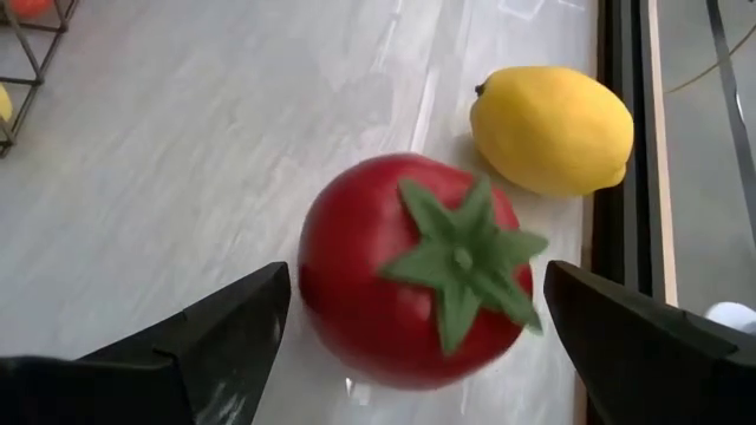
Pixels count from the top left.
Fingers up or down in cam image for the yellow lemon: Up
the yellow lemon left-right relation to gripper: Right
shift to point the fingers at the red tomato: 0.3 cm to the left and 1.0 cm up
